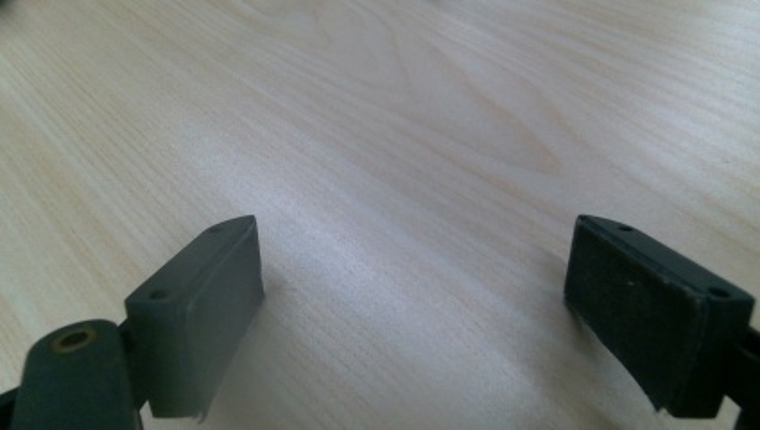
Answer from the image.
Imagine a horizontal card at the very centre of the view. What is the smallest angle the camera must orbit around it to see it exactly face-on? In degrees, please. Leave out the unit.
28

